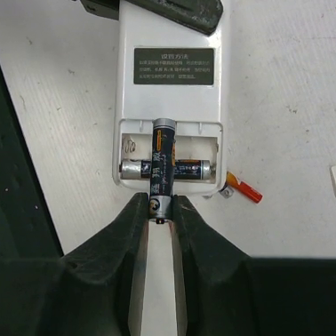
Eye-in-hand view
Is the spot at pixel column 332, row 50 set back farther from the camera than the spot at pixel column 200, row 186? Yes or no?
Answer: Yes.
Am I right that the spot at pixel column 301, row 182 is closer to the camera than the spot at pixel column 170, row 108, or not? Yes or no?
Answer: No.
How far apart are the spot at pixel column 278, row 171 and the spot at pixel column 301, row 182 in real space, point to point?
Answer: They're about 2.6 cm apart.
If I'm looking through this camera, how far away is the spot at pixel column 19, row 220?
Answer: Depth: 34.9 cm.
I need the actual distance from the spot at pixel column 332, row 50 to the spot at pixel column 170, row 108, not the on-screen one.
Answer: Looks like 27.3 cm.
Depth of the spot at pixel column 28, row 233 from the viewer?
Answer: 34.9 cm, roughly.
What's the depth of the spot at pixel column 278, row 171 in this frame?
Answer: Close to 35.3 cm.
